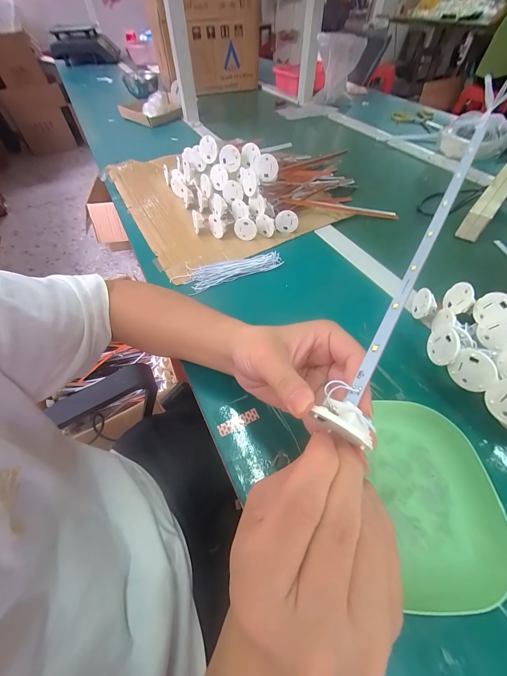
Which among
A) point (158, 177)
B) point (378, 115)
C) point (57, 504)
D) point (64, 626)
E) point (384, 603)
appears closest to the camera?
point (384, 603)

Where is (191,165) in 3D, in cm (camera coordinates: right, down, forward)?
(-12.0, -33.0, 48.3)

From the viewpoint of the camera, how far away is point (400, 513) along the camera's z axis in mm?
230

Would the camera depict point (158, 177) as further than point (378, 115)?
No

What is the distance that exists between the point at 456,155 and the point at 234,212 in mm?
656

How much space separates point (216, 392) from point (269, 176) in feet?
1.228

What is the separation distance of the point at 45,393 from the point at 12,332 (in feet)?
0.366

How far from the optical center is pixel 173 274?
40.7 centimetres

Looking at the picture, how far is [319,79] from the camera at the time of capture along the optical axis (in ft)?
3.517

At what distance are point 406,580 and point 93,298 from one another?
1.241ft

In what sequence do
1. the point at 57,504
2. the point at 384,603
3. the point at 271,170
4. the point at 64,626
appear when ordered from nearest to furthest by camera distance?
1. the point at 384,603
2. the point at 64,626
3. the point at 57,504
4. the point at 271,170

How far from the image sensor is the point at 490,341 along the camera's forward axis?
0.280m

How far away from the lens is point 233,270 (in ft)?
1.302

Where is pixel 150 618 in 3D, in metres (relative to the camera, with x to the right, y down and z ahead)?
(-0.109, 0.293, 0.282)

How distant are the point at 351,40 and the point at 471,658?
140.9cm

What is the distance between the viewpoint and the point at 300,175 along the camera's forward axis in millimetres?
517

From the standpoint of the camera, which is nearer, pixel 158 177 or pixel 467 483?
pixel 467 483

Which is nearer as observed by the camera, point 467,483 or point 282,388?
point 282,388

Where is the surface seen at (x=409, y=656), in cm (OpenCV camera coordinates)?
(10.6, 21.6, 18.6)

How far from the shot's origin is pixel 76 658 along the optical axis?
22.0 centimetres

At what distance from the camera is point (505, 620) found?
19.5 centimetres

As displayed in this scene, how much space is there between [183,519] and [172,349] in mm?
339

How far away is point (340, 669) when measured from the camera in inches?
3.99
